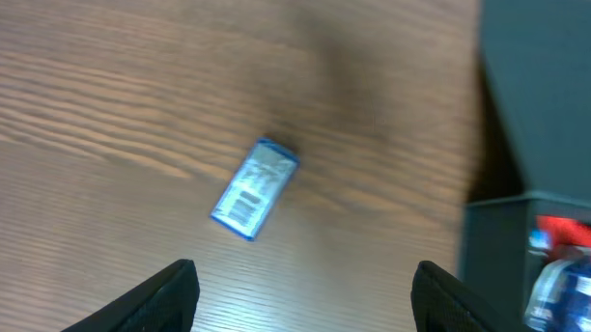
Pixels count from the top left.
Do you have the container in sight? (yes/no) yes
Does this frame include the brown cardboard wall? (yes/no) no
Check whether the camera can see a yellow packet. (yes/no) no
